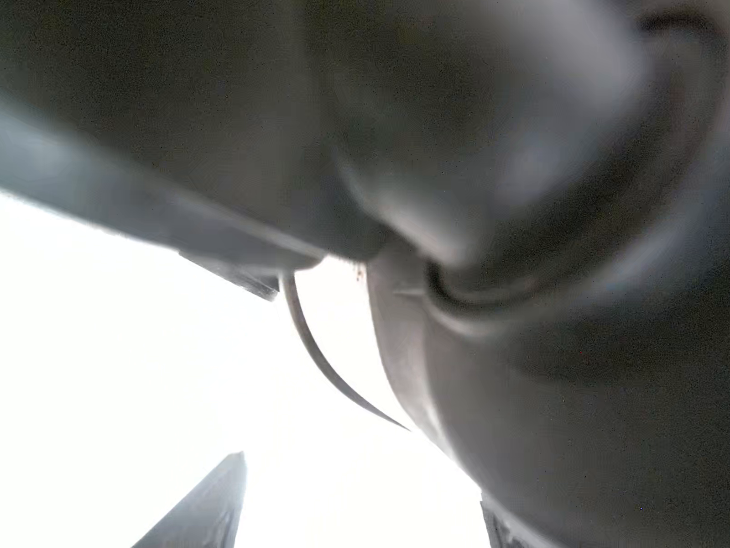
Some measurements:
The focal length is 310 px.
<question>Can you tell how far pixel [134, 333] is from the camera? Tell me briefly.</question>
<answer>About 18.9 cm.</answer>
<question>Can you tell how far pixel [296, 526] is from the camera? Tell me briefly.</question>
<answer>About 20.7 cm.</answer>
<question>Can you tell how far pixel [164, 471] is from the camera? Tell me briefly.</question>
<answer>About 18.8 cm.</answer>
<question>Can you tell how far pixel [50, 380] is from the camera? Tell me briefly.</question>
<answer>About 17.7 cm.</answer>
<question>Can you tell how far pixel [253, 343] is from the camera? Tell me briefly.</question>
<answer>About 20.6 cm.</answer>
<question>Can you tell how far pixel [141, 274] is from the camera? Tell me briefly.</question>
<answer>About 19.2 cm.</answer>
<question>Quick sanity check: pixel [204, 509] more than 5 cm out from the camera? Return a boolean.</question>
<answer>True</answer>
